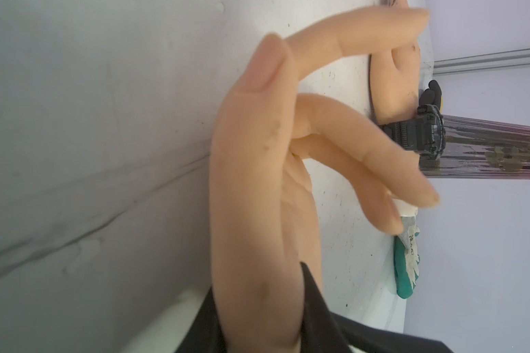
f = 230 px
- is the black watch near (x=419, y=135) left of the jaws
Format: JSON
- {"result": false}
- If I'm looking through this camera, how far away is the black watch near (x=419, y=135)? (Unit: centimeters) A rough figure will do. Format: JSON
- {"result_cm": 23}
